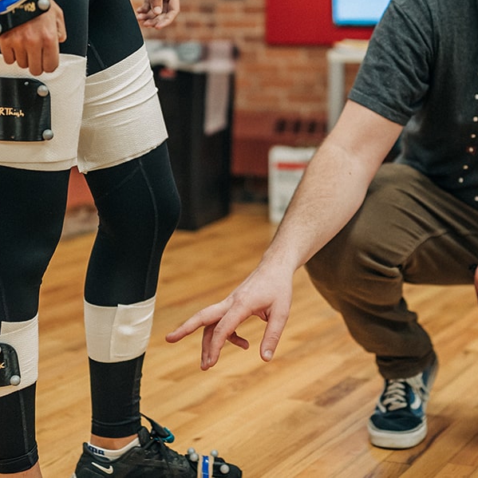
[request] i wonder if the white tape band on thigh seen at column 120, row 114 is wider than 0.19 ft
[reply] Yes.
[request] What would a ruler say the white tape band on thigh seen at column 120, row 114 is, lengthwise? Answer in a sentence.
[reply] It comes to about 0.7 ft.
